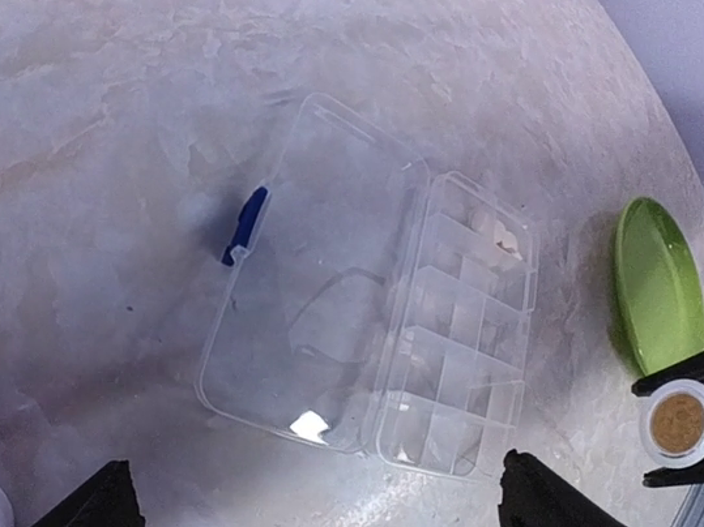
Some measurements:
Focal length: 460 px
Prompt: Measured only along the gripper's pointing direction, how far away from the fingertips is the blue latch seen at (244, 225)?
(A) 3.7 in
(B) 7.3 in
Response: A

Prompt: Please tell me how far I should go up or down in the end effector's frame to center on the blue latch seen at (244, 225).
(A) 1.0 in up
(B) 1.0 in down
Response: A

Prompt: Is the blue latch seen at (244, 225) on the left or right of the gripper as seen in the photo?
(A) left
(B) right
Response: A

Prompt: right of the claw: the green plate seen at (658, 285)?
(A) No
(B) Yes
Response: B

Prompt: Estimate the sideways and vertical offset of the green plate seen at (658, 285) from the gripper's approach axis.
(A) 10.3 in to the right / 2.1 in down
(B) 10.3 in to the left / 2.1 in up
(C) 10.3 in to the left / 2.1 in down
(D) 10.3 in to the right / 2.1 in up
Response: A

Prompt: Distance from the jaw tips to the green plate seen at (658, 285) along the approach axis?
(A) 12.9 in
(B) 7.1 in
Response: B

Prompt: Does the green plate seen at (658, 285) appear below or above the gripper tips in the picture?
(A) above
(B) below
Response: A

